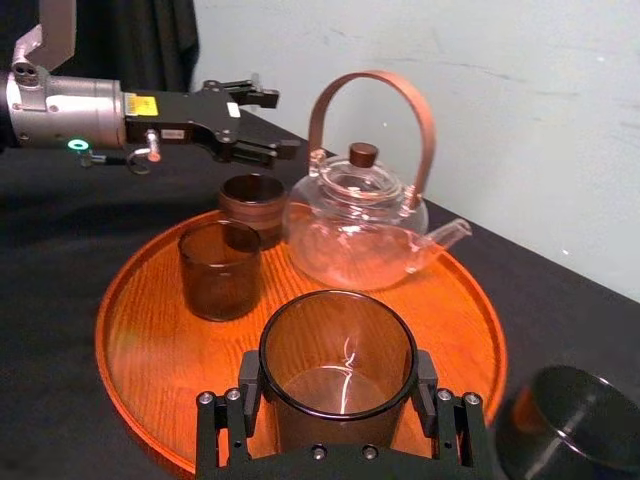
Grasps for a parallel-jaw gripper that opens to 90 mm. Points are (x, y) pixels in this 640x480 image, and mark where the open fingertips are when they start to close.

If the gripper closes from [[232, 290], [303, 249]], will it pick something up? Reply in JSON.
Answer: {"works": false, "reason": "finger_hits_object"}

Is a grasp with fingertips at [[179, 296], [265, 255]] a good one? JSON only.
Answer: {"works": true}

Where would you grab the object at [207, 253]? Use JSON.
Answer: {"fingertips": [[167, 272], [272, 265]]}

